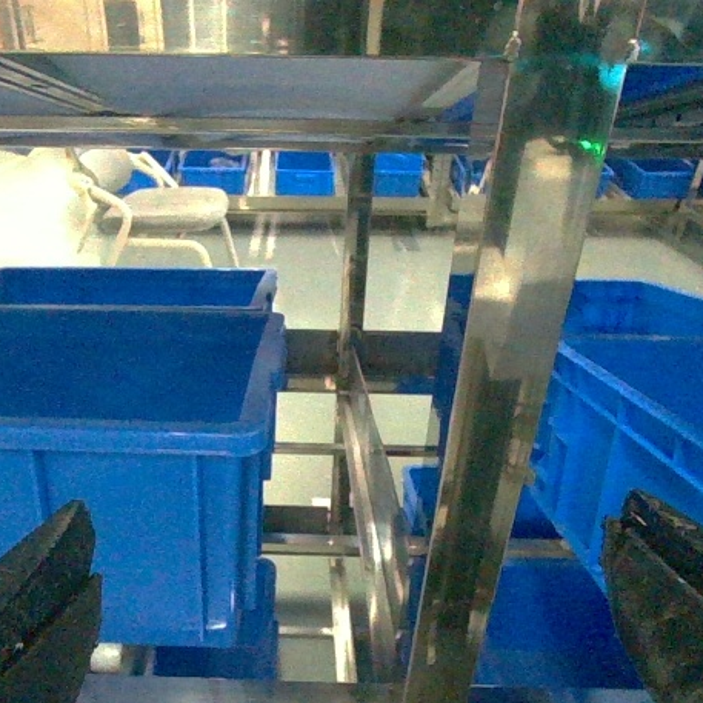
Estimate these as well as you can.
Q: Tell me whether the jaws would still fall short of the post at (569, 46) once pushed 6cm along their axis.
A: yes
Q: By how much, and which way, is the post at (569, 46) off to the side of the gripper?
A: 73mm right
